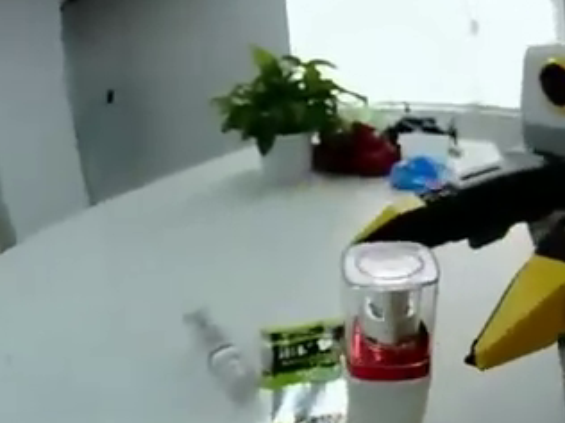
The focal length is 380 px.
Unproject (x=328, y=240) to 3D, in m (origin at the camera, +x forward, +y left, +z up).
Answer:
(0.593, -0.072, -0.044)

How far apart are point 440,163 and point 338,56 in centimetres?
155.4

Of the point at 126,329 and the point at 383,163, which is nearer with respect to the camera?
the point at 126,329

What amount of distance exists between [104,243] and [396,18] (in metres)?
1.946

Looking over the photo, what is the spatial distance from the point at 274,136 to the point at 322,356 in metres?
0.695

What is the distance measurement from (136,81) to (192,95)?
20.37 inches

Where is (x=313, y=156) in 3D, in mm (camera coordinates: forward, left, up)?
(1105, -90, 164)

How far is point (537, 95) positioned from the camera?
16.1cm

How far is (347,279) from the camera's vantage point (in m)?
0.141

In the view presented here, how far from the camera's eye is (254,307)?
0.425 metres

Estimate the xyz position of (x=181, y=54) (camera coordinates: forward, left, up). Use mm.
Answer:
(2455, 701, 1135)

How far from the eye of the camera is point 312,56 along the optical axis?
2.157 m

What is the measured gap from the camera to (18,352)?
0.378 metres

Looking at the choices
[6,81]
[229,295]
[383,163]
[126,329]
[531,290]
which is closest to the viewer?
[531,290]

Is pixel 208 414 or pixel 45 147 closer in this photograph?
pixel 208 414

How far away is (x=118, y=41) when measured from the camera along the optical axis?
2583mm

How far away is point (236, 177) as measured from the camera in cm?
114.1

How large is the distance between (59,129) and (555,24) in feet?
10.571

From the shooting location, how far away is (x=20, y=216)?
2139mm

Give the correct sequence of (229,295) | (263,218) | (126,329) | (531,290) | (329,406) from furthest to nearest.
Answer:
(263,218) → (229,295) → (126,329) → (329,406) → (531,290)

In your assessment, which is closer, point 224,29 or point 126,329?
point 126,329

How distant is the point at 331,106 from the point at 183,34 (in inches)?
74.18

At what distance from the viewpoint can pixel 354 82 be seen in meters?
2.118
